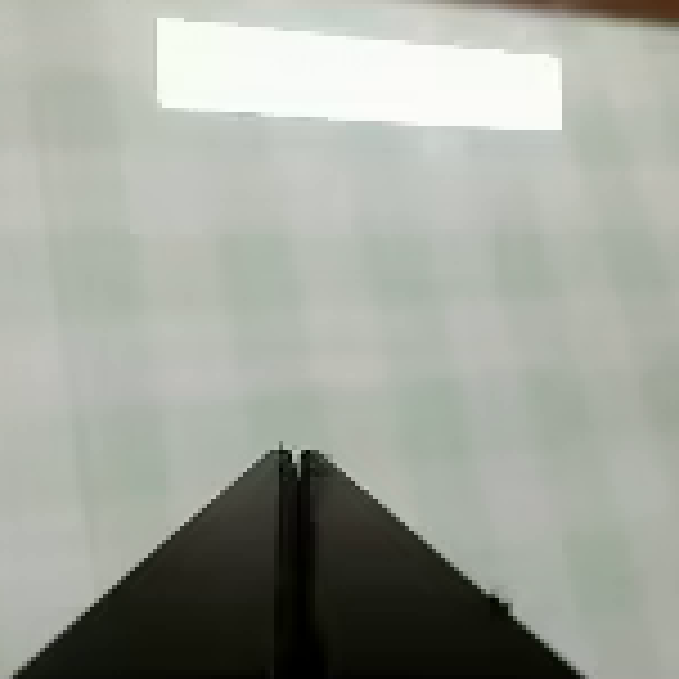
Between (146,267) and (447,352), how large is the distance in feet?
0.505

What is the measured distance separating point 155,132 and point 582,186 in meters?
0.244

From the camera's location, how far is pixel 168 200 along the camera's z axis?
1.635 feet

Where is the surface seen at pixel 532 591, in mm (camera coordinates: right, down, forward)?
(90, 118, 509)

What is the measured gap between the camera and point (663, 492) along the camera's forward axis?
22.01 inches

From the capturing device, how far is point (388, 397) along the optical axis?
0.513 meters

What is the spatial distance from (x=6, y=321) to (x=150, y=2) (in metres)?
0.187

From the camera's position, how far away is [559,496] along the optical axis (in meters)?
0.533

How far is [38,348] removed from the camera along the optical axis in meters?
0.451

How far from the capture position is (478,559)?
50.4cm

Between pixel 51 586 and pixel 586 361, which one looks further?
pixel 586 361

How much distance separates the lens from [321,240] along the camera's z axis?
52.5 cm

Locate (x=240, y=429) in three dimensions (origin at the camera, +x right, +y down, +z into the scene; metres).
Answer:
(-0.044, 0.040, 0.477)

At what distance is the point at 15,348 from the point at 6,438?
0.126ft

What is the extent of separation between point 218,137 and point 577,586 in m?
0.276

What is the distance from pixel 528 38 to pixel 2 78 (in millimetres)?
307

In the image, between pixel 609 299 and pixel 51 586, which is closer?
pixel 51 586

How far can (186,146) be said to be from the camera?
20.13 inches

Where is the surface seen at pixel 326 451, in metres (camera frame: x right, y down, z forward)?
(-0.006, 0.051, 0.491)

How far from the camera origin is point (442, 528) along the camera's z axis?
1.646 feet
